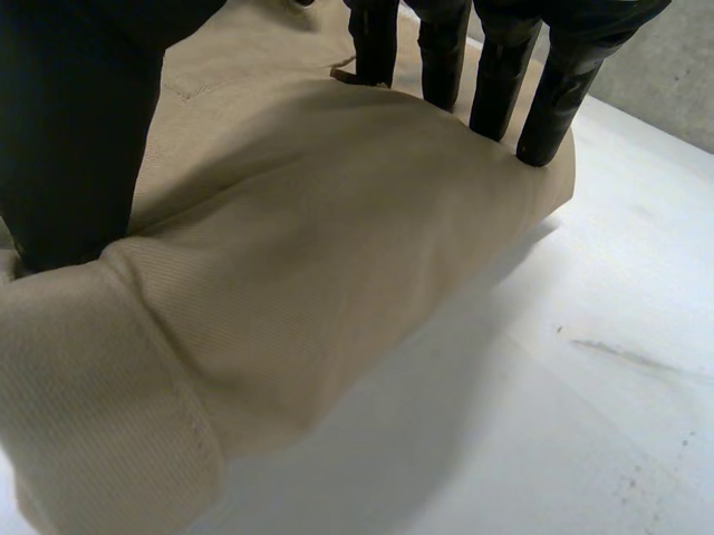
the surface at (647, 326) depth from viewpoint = 18.3 cm
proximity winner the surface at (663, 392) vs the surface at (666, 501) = The surface at (666, 501)
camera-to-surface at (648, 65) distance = 53.8 cm
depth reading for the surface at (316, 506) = 10.4 cm
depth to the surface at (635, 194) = 30.5 cm
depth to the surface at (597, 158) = 34.7 cm
